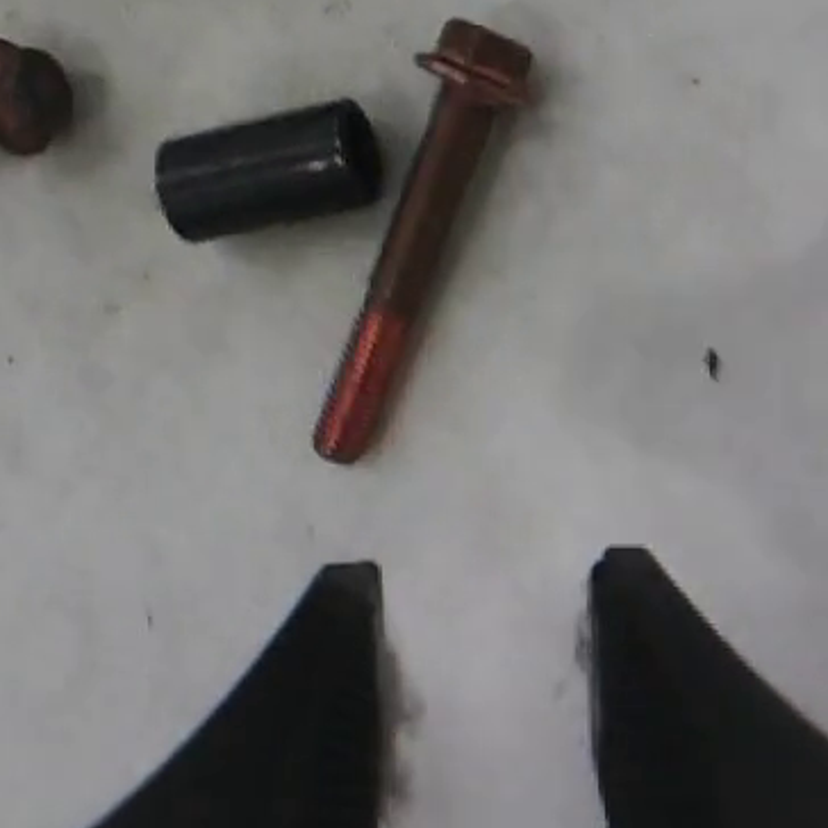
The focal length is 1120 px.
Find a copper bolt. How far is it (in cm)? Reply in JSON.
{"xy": [481, 67], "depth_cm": 17.2}
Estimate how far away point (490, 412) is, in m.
0.184
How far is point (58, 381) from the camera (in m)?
0.203
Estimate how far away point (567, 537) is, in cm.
18.2
